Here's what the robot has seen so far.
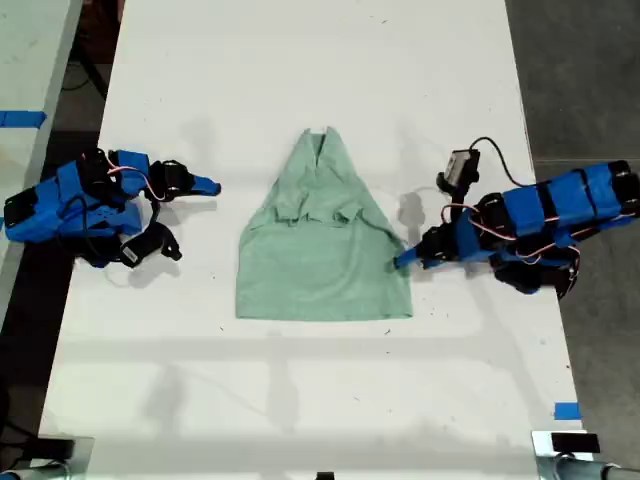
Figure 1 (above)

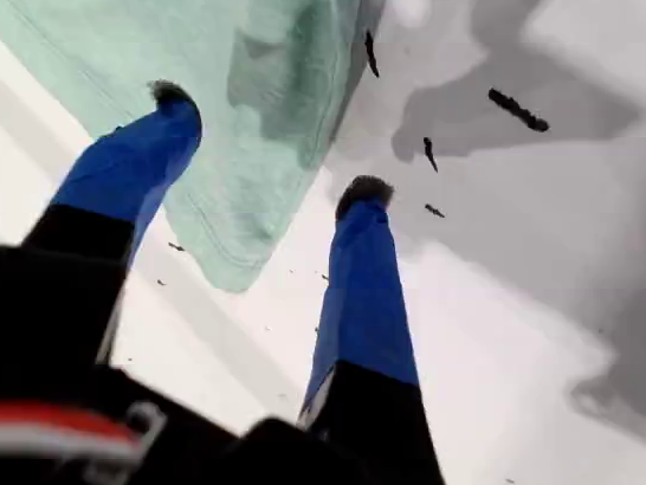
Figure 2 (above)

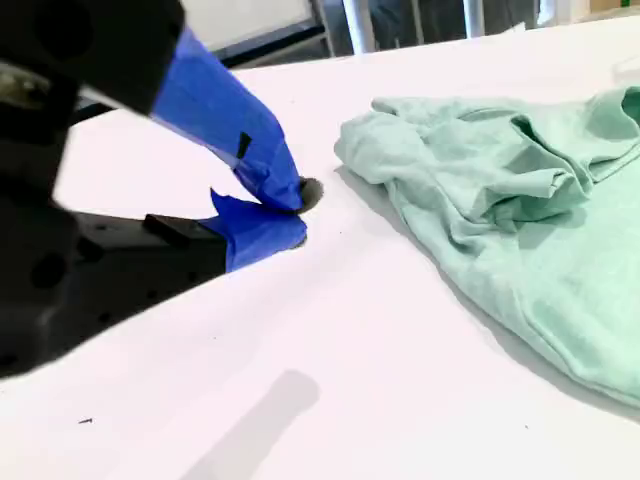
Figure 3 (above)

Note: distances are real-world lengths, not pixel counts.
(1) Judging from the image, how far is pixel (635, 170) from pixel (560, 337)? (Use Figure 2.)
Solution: 0.053 m.
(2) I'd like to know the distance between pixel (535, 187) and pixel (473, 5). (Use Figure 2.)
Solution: 0.044 m.
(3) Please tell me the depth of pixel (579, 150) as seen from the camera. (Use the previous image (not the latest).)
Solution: 0.127 m.
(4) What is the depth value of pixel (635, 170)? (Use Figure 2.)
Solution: 0.122 m.
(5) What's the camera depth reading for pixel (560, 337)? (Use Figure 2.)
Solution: 0.156 m.
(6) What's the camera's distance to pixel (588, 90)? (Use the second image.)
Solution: 0.119 m.
